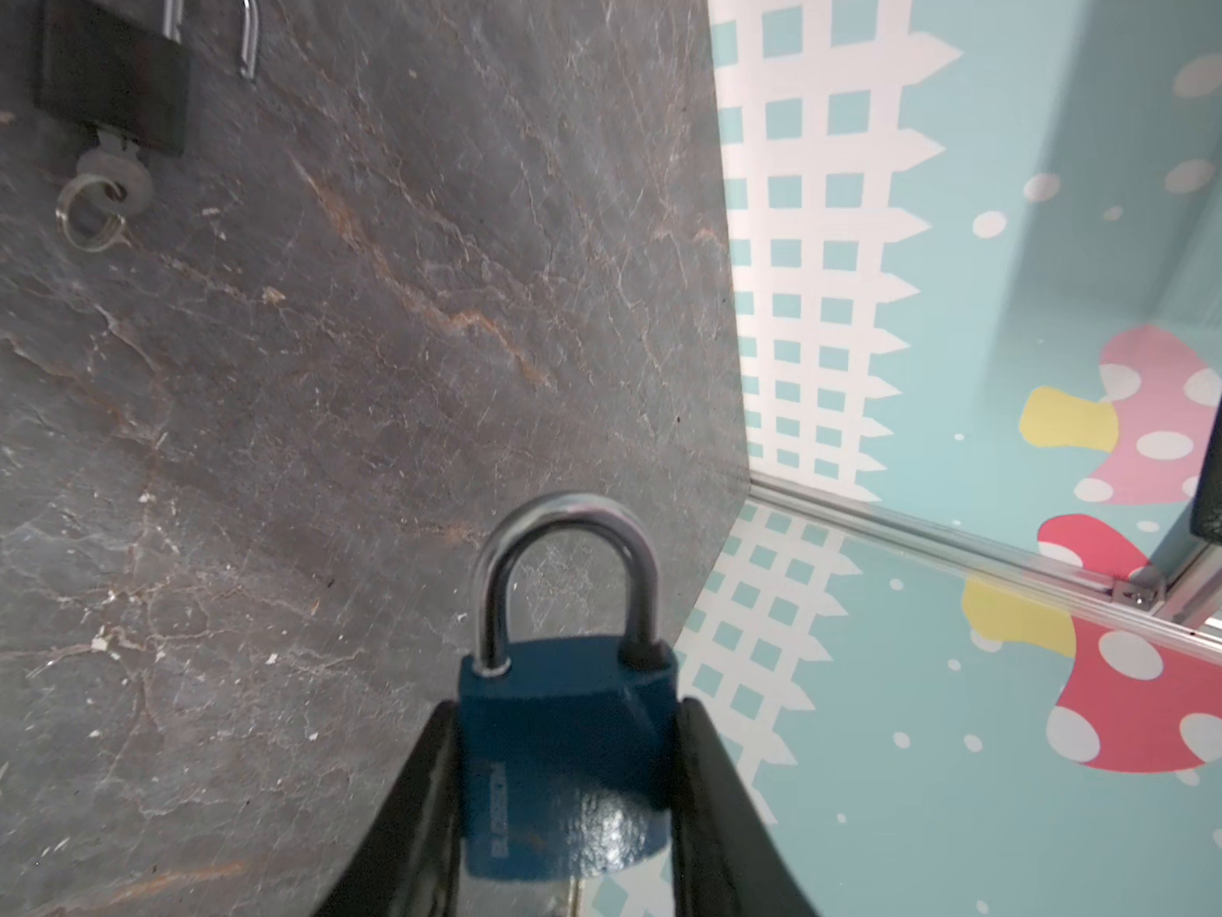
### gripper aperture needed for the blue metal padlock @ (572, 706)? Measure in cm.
3.6 centimetres wide.

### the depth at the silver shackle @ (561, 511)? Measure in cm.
About 8.8 centimetres.

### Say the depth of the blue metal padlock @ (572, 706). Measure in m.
Depth: 0.085 metres.

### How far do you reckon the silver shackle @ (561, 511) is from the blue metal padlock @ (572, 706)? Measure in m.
Approximately 0.029 metres.

